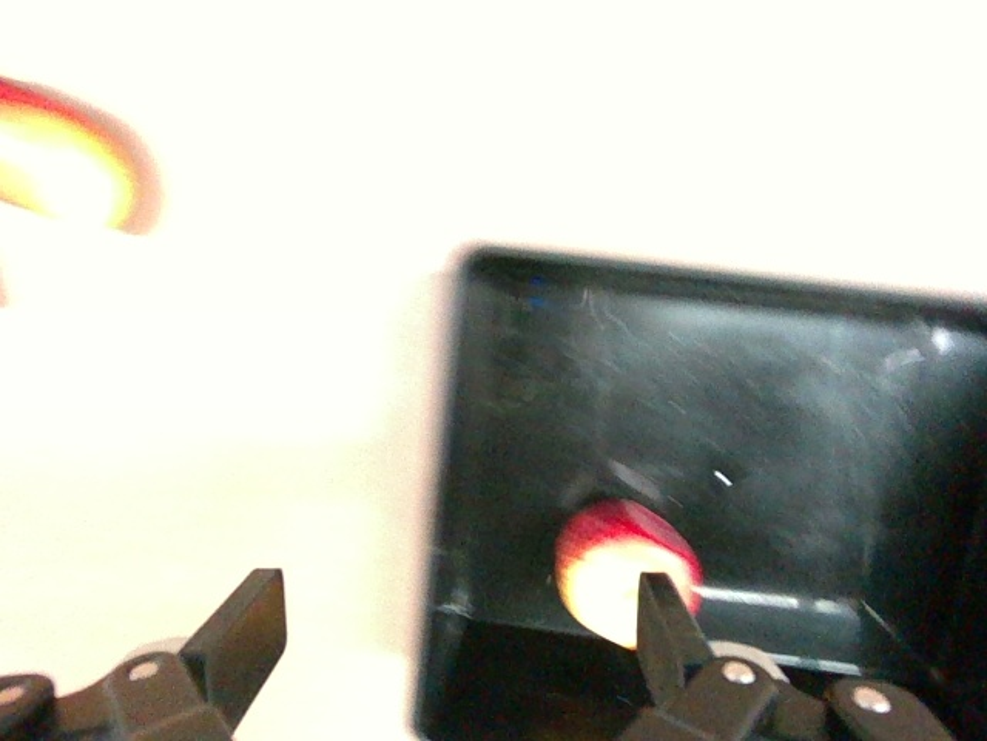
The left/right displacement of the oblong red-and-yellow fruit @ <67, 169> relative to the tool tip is 219 mm to the left.
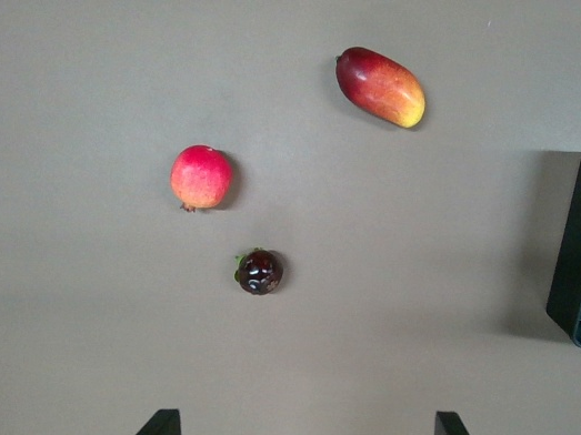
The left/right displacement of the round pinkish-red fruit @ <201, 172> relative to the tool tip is 153 mm to the left.
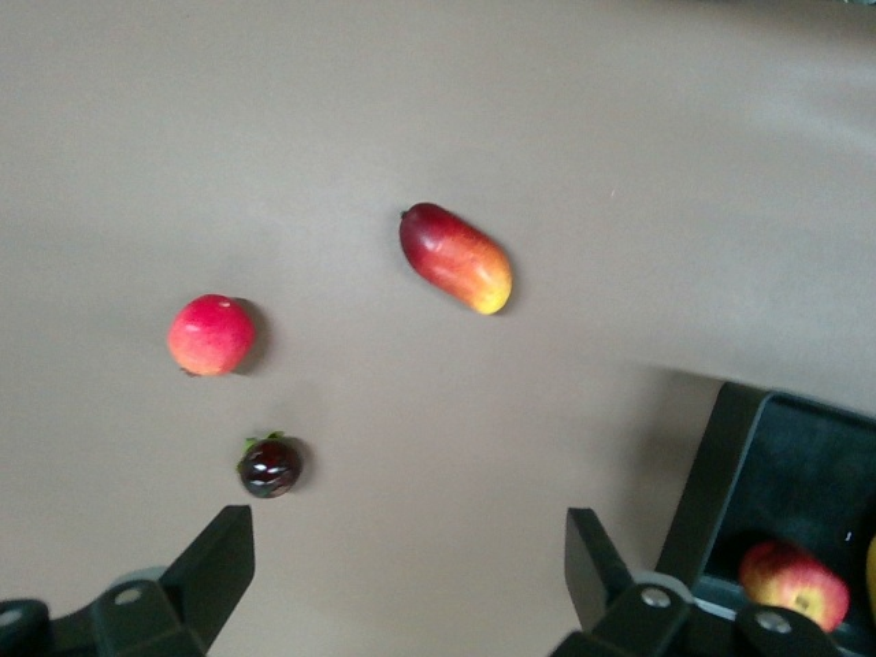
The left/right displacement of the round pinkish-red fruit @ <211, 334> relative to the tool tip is 206 mm to the left.
